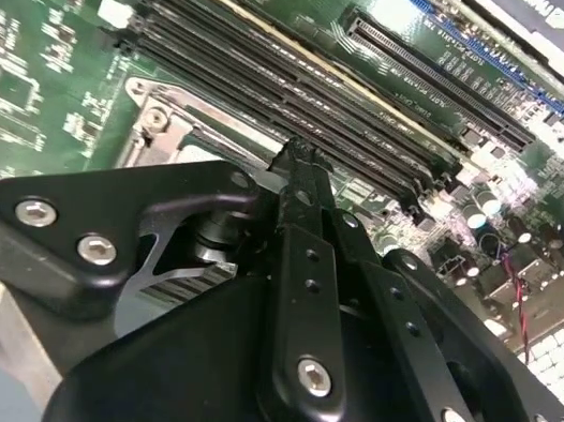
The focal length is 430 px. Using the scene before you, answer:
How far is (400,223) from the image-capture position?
21.0 cm

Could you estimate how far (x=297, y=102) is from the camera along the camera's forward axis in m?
0.170

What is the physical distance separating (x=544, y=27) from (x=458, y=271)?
0.150m

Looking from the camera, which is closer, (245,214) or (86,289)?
(86,289)

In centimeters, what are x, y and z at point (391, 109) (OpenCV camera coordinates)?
(4.5, -4.2, 17.5)

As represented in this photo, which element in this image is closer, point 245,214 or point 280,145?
point 245,214

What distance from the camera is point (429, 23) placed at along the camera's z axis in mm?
154

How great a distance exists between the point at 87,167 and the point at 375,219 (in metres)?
0.139

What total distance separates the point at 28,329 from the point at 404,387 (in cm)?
6.0

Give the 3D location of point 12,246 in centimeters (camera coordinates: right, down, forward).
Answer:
(-4.1, 0.5, 6.3)

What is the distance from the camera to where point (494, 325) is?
0.210 metres

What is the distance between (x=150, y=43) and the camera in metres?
0.157

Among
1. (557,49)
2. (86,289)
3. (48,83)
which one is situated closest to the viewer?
(86,289)

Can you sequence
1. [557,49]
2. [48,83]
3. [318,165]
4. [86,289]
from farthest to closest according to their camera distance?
[48,83] → [318,165] → [557,49] → [86,289]

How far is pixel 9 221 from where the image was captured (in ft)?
0.212

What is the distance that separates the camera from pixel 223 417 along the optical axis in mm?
59

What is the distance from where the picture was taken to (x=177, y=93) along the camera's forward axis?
0.170 m

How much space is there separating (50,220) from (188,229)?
40 mm

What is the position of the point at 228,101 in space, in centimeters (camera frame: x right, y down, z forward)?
(-2.2, -4.5, 17.2)

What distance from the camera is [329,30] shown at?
0.157 m

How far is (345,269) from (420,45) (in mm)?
101

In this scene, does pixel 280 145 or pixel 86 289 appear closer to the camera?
pixel 86 289

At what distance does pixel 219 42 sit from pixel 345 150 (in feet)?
0.231
